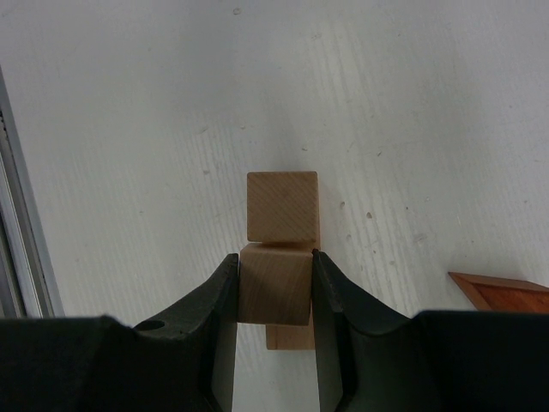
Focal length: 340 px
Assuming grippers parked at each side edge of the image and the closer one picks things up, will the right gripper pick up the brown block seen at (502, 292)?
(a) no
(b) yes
(b)
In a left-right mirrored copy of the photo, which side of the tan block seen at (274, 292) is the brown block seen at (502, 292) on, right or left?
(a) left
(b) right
(a)
